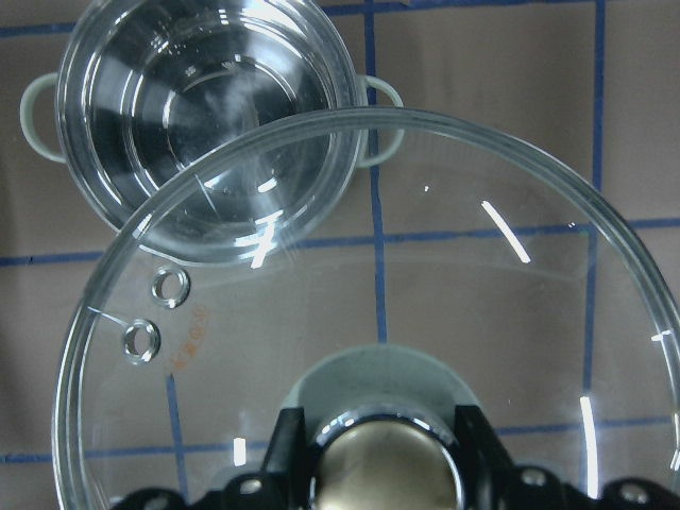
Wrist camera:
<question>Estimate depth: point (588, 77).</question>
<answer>51.0cm.</answer>
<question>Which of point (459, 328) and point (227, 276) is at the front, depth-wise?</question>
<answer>Point (227, 276) is in front.</answer>
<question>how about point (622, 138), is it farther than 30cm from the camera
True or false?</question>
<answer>True.</answer>
